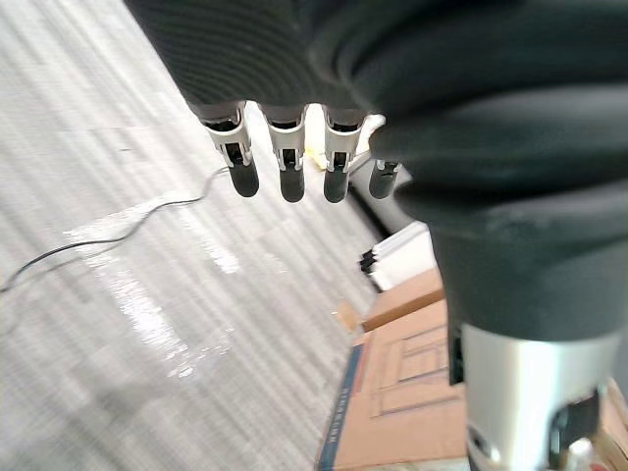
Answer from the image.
### For this image, determine the depth of the grey floor @ [117, 254].
About 64.0 centimeters

### Estimate how far from the lens pixel [162, 334] is.
About 62.3 centimeters

### Please compute the straight-line distance between pixel [54, 131] and the grey floor @ [117, 254].
About 31.6 centimeters

### How far is pixel [216, 234] away from pixel [212, 110]?
About 83.6 centimeters

### Find out if pixel [216, 234] is farther than 50 centimeters from the camera
Yes

### what depth is pixel [54, 131] at
About 65.8 centimeters

